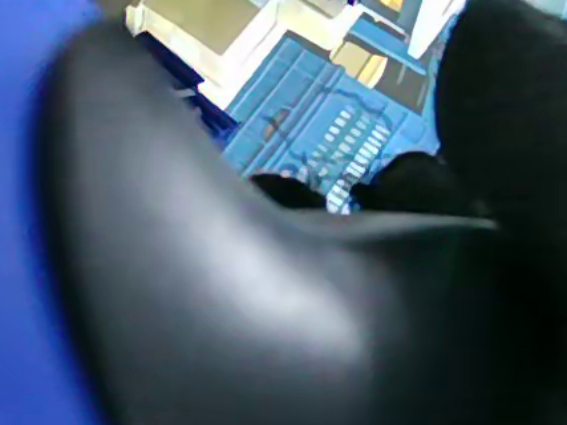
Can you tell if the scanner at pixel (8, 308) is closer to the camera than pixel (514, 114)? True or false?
true
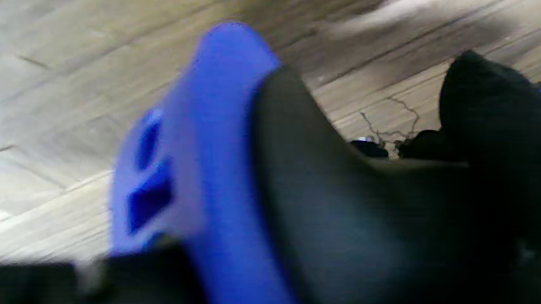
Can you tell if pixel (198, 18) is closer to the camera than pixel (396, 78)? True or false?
true
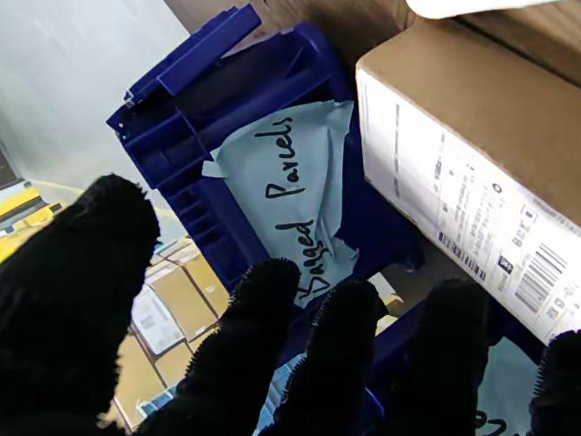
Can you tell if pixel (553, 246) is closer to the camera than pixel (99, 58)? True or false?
true
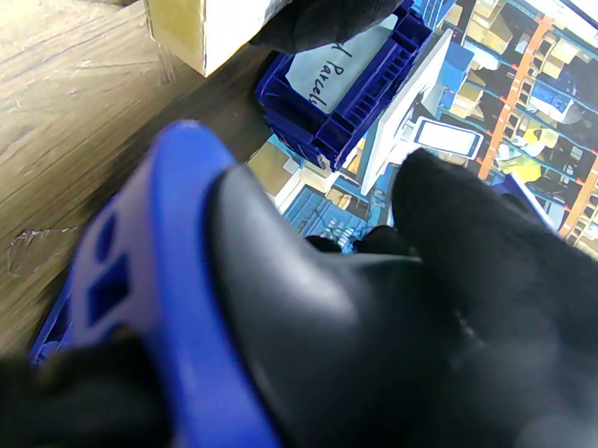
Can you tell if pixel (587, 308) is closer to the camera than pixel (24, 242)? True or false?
true
